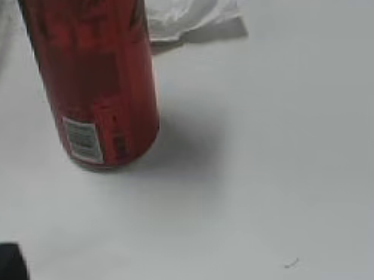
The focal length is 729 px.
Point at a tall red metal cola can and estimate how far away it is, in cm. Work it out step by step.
Position in the image: (79, 23)
Opposite edges: (29, 38), (145, 9)
Span in pixels = sqrt((145 - 29)^2 + (38 - 9)^2) = 120 px
Physical span: about 5.3 cm
Depth = focal length * physical span / span in pixels = 729 * 5.3 / 120 = 32.2 cm
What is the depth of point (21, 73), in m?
0.442
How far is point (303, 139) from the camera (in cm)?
40.7
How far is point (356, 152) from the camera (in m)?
0.401
